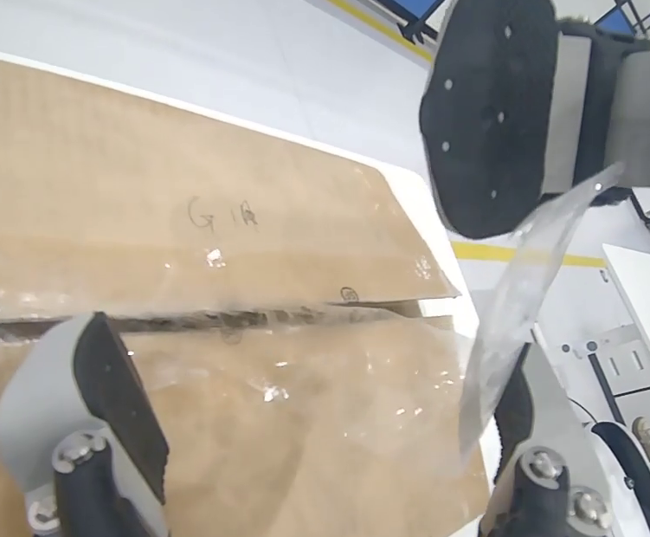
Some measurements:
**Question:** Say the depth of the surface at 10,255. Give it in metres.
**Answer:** The surface at 10,255 sits about 0.125 m away.

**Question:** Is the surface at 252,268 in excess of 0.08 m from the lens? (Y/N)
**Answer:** Y

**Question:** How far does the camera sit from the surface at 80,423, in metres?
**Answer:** I'd estimate 0.079 m.

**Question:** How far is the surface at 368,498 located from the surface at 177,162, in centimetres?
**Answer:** About 17.6 cm, straight-line.

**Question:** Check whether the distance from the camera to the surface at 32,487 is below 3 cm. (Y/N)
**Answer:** N

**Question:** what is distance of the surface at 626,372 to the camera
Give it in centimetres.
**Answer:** I'd say 248.4 cm.

